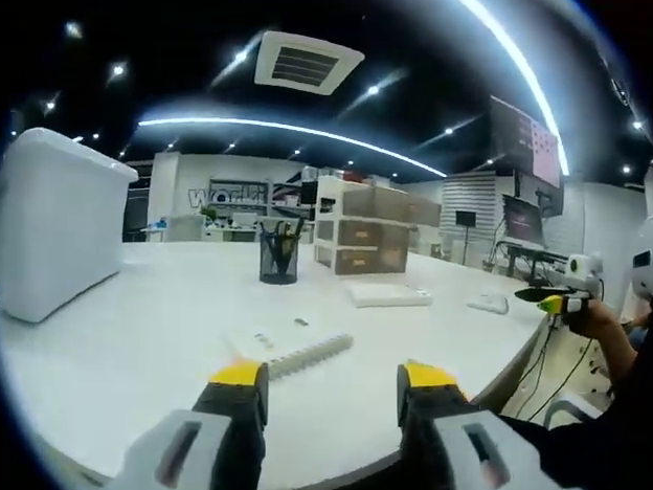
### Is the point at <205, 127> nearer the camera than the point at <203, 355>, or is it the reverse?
the point at <203, 355>

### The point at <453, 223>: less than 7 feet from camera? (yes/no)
no

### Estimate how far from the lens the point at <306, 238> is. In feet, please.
9.8 feet

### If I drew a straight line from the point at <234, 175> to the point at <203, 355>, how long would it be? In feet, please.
18.1 feet

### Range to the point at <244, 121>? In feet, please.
10.2 feet

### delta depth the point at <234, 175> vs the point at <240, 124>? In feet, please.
4.4 feet

